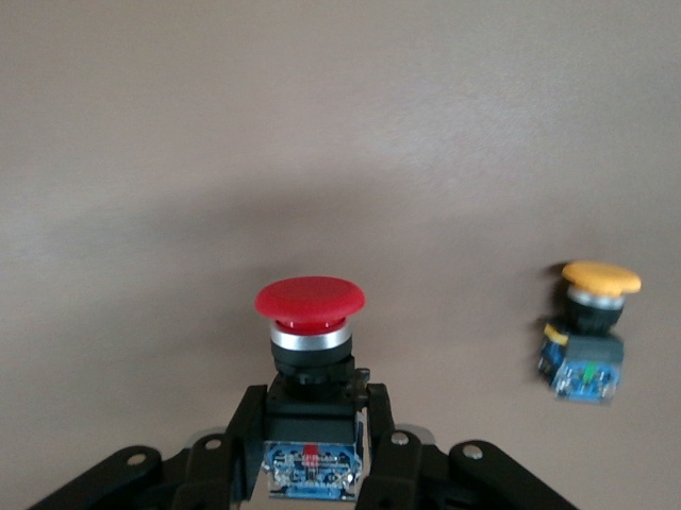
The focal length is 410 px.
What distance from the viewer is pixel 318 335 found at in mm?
142

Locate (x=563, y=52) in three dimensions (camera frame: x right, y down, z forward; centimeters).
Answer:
(12.2, -11.3, 22.5)

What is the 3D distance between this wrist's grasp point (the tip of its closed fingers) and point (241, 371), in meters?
0.13

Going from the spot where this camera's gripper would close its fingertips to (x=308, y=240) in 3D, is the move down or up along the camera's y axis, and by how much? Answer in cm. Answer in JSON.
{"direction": "up", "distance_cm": 7.0}

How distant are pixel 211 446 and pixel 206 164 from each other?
0.582 feet

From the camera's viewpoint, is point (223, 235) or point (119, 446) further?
point (119, 446)

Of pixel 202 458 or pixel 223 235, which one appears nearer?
pixel 202 458

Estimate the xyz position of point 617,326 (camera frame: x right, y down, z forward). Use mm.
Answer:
(173, 44, 257)

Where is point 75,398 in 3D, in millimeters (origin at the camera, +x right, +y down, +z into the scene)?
(-188, 100, 285)

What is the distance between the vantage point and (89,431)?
0.29 meters

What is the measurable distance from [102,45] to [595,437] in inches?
15.54

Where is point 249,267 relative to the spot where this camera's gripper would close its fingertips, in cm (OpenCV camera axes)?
(-4.8, -5.3, 9.6)

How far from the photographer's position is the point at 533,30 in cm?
22.3

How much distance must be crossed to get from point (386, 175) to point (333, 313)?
126 mm

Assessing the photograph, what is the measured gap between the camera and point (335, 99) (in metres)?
0.24

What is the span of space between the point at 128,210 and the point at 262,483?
0.689 ft

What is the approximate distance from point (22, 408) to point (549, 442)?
36.7cm

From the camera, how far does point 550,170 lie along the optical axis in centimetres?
23.9

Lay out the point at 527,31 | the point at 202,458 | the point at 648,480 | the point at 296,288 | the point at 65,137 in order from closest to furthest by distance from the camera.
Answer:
the point at 202,458 < the point at 296,288 < the point at 527,31 < the point at 65,137 < the point at 648,480

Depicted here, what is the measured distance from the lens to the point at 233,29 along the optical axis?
0.23 m

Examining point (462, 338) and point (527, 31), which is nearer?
point (527, 31)

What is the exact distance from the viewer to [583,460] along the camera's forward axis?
0.28 metres

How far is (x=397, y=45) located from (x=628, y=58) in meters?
0.13

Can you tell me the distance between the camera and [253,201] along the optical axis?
0.25 metres

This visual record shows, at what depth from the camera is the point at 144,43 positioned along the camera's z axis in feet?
0.77

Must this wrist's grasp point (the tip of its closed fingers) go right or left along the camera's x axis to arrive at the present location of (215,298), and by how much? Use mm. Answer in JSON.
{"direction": "left", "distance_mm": 71}

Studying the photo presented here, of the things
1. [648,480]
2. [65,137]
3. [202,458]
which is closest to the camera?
[202,458]
